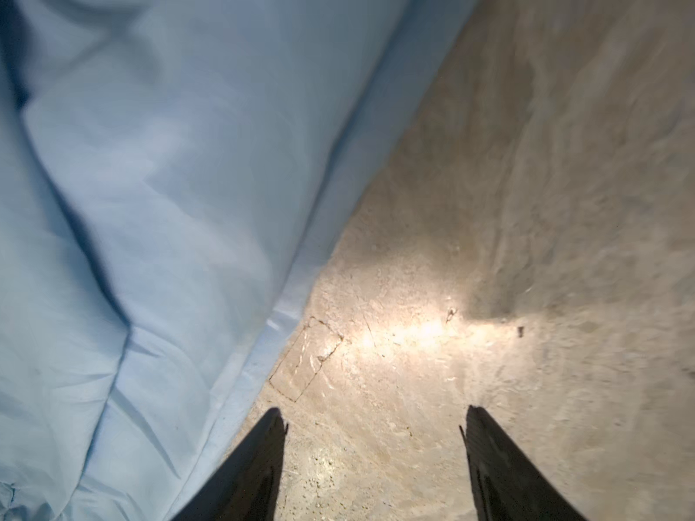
The spot at [637, 324] is at a depth of 96 mm.
The depth of the spot at [72, 254] is 135 mm.
The distance between the lens and the spot at [611, 407] is 109 mm.
Looking through the camera, the spot at [59, 186] is about 126 mm away.
The distance from the camera to the spot at [502, 450] is 69 mm.
